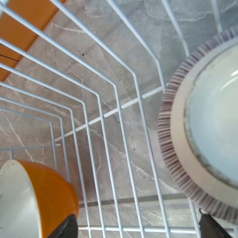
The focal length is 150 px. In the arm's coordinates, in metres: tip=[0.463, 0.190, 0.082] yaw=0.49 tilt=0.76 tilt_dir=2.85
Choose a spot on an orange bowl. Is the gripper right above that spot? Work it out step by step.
Orange bowl: pixel (52, 188)
Going straight down, the gripper lands at: (175, 191)
Error right in the picture ≈ -0.101 m
Error up in the picture ≈ 0.003 m
Picture right, in the arm's axes = (cos(yaw), sin(yaw)) = (cos(0.49), sin(0.49)) = (0.882, 0.471)
Picture up, in the arm's axes = (-sin(yaw), cos(yaw)) = (-0.471, 0.882)
Move = error right × picture right + error up × picture up = -0.101 × (0.882, 0.471) + 0.003 × (-0.471, 0.882) = (-0.090, -0.045) m
Goal = tip + move = (0.463, 0.190) + (-0.090, -0.045) = (0.373, 0.145) m
Distance to move = √((-0.090)² + (-0.045)²) = 0.101 m
Lined up (within 0.02 m)? 0.101 ≥ 0.02, so no
